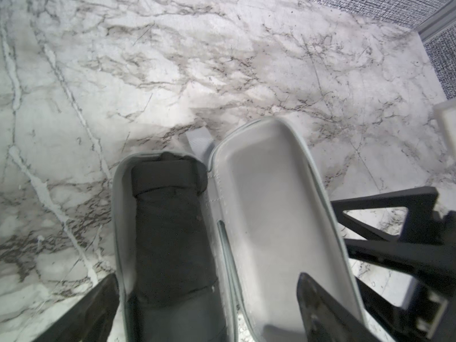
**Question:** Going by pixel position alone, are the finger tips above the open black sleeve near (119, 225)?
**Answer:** no

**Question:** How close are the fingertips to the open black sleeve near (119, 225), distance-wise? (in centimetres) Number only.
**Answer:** 9.5

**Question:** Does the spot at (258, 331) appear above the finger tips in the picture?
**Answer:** no

